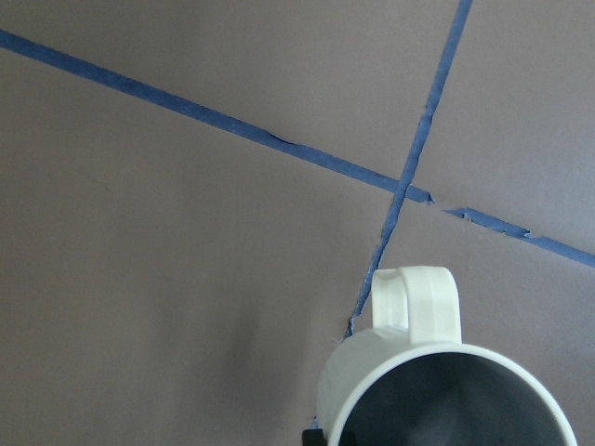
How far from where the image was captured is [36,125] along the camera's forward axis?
0.880ft

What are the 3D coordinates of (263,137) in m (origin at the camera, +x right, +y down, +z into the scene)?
(-0.024, -0.061, 0.300)

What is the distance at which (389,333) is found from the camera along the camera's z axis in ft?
0.635

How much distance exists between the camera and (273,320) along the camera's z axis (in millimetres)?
321

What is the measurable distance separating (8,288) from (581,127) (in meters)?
0.447

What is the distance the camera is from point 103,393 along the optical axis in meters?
0.300

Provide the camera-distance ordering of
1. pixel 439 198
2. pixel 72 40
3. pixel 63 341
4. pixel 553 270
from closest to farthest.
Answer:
pixel 72 40, pixel 63 341, pixel 439 198, pixel 553 270

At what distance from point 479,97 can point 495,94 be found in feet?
0.046

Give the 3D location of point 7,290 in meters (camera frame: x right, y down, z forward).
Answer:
(-0.187, 0.042, 0.278)

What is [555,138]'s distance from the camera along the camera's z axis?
0.354 metres

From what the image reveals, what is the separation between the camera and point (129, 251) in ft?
0.955

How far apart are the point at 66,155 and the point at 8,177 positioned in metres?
0.037

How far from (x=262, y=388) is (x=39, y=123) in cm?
23.7

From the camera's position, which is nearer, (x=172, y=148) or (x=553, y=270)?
(x=172, y=148)

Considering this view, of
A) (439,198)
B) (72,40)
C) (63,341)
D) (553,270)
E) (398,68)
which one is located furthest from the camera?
(553,270)

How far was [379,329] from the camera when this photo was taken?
0.203 meters

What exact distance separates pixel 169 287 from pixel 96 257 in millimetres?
52

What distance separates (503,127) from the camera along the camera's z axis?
341 millimetres

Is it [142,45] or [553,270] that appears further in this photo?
[553,270]

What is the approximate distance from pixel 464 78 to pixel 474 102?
0.020 meters

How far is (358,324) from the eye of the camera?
0.336m

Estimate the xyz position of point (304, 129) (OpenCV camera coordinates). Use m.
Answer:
(0.005, -0.068, 0.306)

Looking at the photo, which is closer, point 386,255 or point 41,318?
point 41,318
